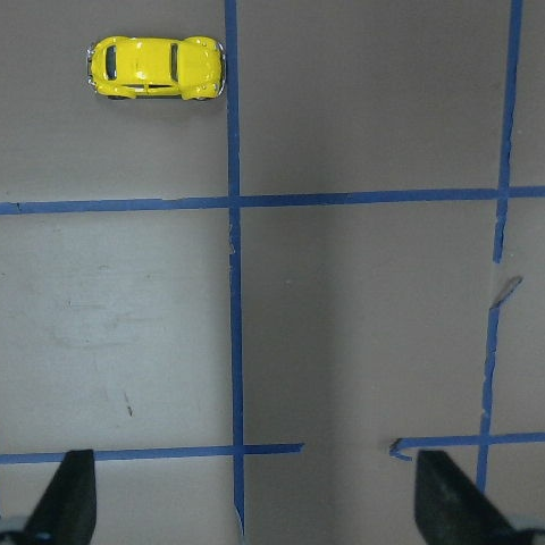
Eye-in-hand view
the car seen at x=125, y=67 maximum length ... 11.2 centimeters
camera range to the car seen at x=125, y=67 ... 41.7 centimeters
